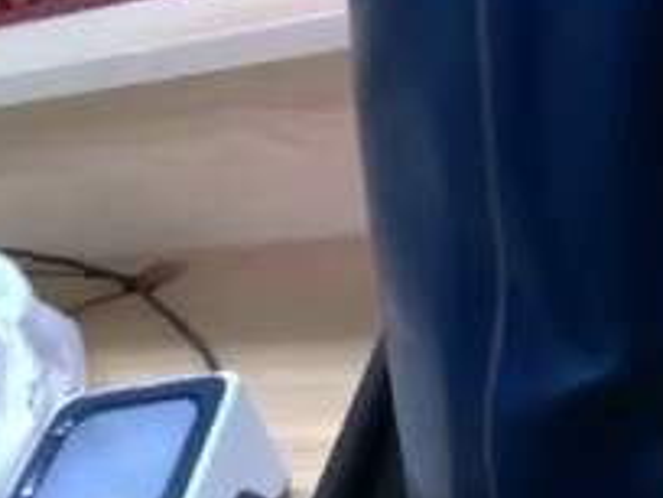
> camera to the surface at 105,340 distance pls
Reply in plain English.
By my estimate, the surface at 105,340 is 72.0 cm from the camera.
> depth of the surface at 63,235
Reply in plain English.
The surface at 63,235 sits 86.2 cm from the camera.
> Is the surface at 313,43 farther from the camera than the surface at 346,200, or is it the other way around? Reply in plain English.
Of the pair the surface at 313,43 and the surface at 346,200, the one farther out is the surface at 346,200.
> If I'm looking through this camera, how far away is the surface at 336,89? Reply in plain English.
Seen from the camera, the surface at 336,89 lies at a depth of 68.9 cm.
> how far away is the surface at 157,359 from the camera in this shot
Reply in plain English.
The picture puts the surface at 157,359 at a depth of 67.1 cm.
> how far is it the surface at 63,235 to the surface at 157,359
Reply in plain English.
The distance from the surface at 63,235 to the surface at 157,359 is 22.7 cm.
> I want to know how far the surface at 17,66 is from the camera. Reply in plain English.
The distance from the camera to the surface at 17,66 is 66.3 cm.
